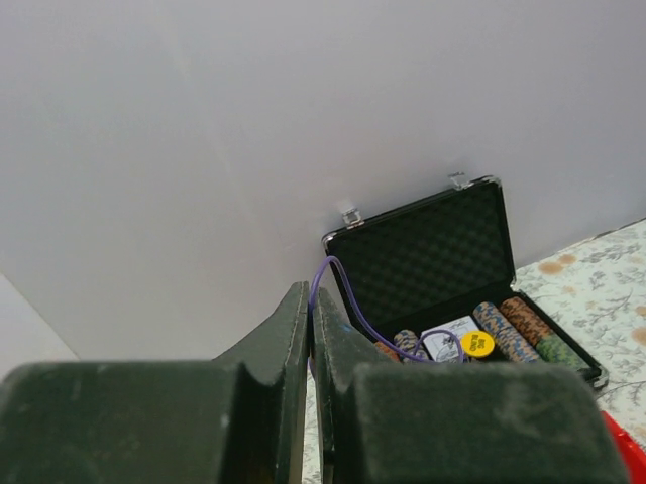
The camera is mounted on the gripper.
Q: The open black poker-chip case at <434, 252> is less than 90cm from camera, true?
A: Yes.
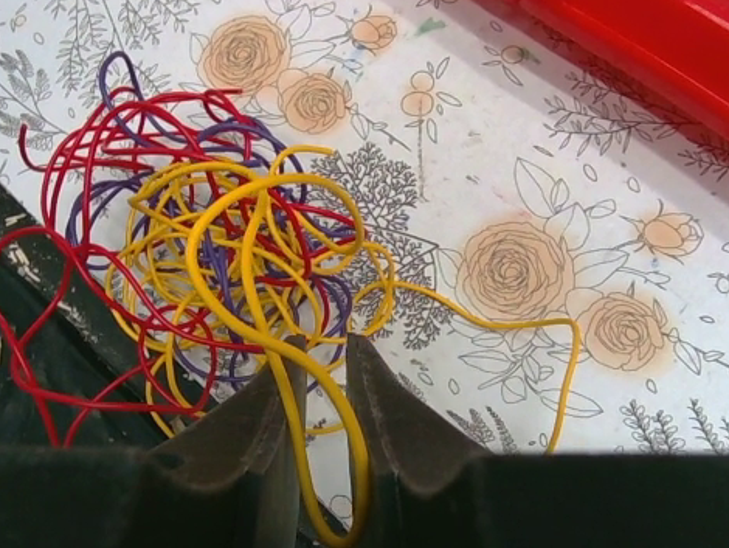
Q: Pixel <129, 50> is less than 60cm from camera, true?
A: Yes.
